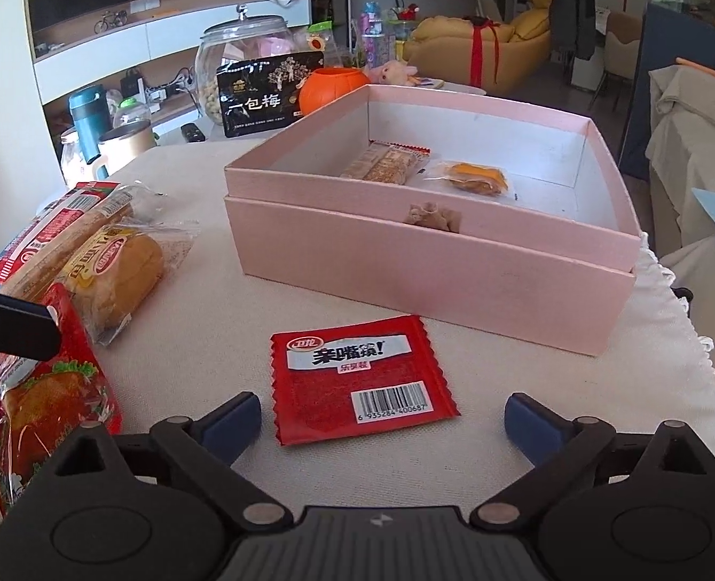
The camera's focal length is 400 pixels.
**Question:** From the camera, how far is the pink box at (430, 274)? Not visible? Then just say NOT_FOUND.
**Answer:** Approximately 18.1 cm

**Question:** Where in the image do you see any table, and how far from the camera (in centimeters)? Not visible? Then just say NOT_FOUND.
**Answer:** (483, 348), 17.9 cm

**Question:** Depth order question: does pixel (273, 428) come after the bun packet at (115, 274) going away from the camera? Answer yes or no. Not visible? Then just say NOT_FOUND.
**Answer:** No

